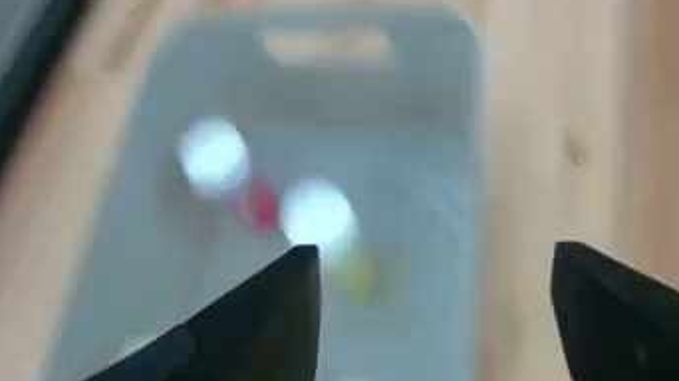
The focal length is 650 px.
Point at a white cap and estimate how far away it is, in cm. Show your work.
Pixel: (209, 151)
Edge pixels: (184, 172), (243, 142)
Apparent span = sqrt((243 - 184)**2 + (172 - 142)**2) = 66 px
Actual span ~ 2.6 cm
Distance = focal length * actual span / apparent span = 650 * 2.6 / 66 = 25.6 cm
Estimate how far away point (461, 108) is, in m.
0.295
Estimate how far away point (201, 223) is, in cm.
30.4
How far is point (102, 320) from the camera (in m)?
0.237
